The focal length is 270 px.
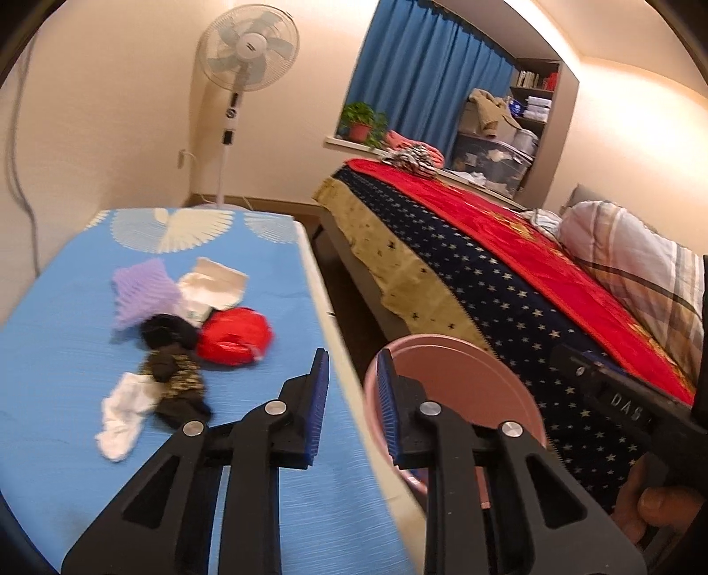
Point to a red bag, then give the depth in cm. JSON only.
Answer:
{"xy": [235, 336], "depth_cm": 23.6}

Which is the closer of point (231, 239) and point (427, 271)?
point (231, 239)

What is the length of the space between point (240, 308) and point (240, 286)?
0.123ft

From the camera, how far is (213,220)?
18.55 inches

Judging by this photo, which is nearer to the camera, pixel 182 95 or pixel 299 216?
pixel 182 95

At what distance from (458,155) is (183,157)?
228.1 cm

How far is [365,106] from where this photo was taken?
60.43 inches

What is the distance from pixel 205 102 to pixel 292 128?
20.84 inches

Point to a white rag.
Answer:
[121, 420]

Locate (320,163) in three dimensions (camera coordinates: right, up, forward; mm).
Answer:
(-200, 740, 1477)

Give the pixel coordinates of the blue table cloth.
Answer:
[67,354]

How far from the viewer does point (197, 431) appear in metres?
0.060

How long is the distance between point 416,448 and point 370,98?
2.376 meters

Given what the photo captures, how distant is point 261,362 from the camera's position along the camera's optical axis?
0.825 ft

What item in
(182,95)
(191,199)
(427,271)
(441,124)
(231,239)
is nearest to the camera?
(231,239)

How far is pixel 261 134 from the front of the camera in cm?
124.9

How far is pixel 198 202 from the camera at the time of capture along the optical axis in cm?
126.7

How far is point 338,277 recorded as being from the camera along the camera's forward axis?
1171mm

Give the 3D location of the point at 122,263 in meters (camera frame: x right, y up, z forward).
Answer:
(-0.348, 0.038, 0.299)

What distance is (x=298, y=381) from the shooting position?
0.095 meters
